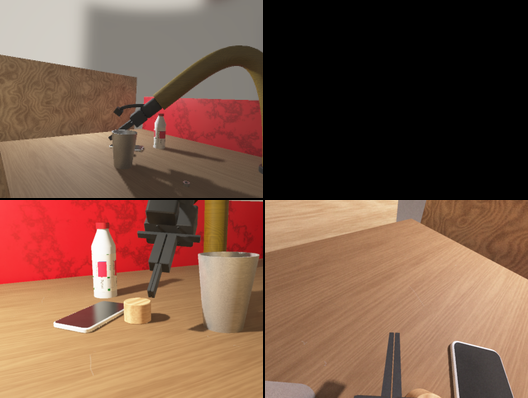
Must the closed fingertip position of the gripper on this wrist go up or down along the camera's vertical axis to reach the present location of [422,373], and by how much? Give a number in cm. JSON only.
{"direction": "down", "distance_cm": 6.0}

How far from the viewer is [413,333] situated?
16.6cm

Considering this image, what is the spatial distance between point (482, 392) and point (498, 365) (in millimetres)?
48

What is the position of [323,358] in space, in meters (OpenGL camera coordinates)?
(-0.094, -0.077, -0.134)

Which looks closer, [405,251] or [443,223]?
[405,251]

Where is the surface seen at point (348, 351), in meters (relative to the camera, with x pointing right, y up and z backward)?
(-0.066, -0.072, -0.142)

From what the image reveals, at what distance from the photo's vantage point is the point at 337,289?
0.198 meters

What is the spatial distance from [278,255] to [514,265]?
67.9 cm

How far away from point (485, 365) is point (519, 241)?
41.5 cm

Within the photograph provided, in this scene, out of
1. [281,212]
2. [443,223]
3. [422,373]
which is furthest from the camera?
[443,223]

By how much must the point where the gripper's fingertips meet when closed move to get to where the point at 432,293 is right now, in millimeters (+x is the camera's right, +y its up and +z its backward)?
(78, 49, -121)

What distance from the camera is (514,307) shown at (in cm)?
22.3

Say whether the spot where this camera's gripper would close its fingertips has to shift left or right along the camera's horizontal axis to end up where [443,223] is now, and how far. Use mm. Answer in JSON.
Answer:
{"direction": "right", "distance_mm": 204}

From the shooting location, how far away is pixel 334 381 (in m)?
0.123

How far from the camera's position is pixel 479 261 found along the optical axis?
12.35 inches

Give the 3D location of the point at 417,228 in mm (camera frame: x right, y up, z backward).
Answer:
(82, 268, -397)

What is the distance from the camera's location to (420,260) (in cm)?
28.2

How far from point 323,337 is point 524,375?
29.5cm

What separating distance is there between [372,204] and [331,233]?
7.63 inches

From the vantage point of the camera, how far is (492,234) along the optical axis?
14.14 inches

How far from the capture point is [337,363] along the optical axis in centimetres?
13.3

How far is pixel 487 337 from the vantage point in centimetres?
17.7

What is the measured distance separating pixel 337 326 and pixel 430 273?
0.730 ft

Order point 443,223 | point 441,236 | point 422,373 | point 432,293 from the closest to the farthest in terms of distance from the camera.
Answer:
1. point 422,373
2. point 432,293
3. point 441,236
4. point 443,223

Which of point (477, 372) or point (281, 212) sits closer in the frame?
point (477, 372)

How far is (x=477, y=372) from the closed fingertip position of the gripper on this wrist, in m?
0.131
